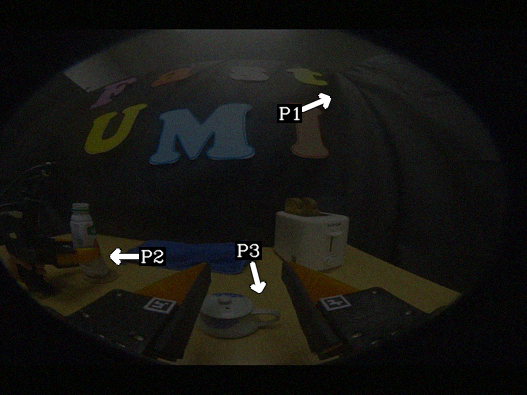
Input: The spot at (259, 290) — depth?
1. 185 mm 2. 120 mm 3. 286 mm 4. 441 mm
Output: 3
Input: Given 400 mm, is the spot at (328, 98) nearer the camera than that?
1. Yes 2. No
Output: 2
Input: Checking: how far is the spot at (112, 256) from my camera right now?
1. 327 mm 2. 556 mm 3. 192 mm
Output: 1
